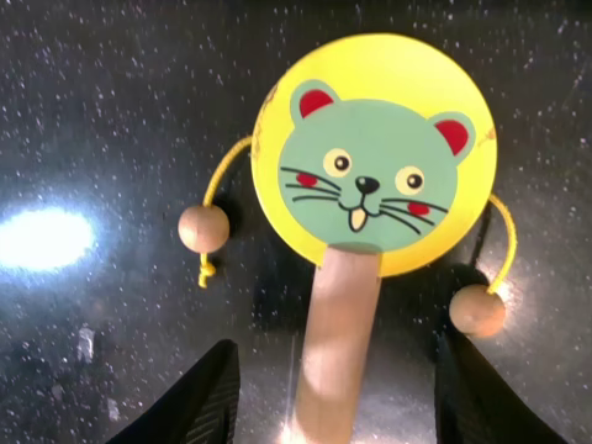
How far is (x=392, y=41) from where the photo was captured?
3.04 inches

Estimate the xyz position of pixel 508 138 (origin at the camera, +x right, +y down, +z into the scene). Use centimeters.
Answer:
(4.6, -1.8, 8.6)

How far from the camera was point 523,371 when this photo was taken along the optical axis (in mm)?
100

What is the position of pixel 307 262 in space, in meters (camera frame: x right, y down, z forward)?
(0.003, 0.010, 0.101)

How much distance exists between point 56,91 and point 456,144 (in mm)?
95

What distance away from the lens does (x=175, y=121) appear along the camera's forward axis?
98 mm

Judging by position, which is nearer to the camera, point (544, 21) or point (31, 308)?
point (544, 21)

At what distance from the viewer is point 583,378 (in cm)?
9.7

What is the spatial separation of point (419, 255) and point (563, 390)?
56mm

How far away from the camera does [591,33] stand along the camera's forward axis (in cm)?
7.9

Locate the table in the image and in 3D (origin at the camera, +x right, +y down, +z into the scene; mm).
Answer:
[48, 111], at (-62, -28, 103)

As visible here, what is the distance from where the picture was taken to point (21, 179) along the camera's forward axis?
10.9cm

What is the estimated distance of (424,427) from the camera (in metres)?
0.108

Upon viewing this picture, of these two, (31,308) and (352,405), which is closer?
(352,405)

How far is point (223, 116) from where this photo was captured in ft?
0.314

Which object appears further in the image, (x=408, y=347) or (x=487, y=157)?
(x=408, y=347)

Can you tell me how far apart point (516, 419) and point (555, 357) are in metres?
0.045

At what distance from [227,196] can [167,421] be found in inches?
2.04

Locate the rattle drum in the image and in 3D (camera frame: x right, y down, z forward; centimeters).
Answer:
(375, 156), at (1.6, -1.3, 8.0)
